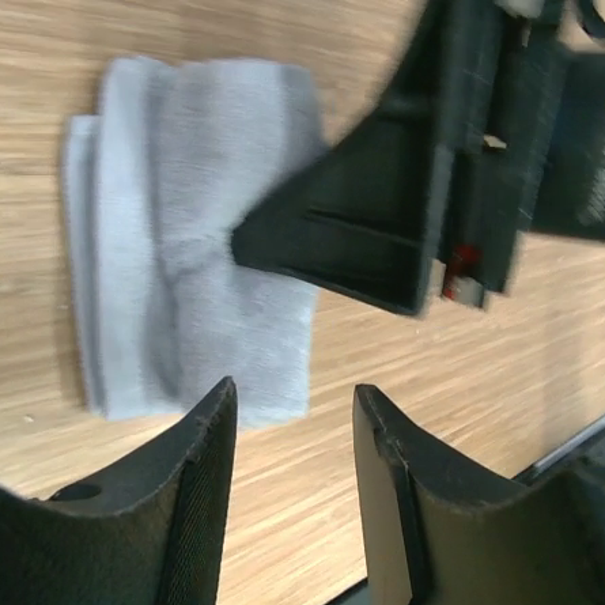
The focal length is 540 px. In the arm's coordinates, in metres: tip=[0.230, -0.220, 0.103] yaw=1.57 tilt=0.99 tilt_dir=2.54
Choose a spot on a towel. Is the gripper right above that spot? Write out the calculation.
Towel: pixel (188, 143)
Going straight down, the gripper lands at: (185, 363)
Gap right in the image ≈ 0.002 m
Gap up in the image ≈ 0.079 m
Image right, in the arm's axes = (cos(yaw), sin(yaw)) = (cos(1.57), sin(1.57)) = (0.001, 1.000)
Image up, in the arm's axes = (-sin(yaw), cos(yaw)) = (-1.000, 0.001)
Move = gap right * image right + gap up * image up = 0.002 * (0.001, 1.000) + 0.079 * (-1.000, 0.001) = (-0.079, 0.002) m
Goal = tip + move = (0.230, -0.220) + (-0.079, 0.002) = (0.151, -0.218) m
Length of the move = sqrt((-0.079)^2 + 0.002^2) = 0.079 m
Lined up (within 0.02 m)? 0.079 >= 0.02, so no
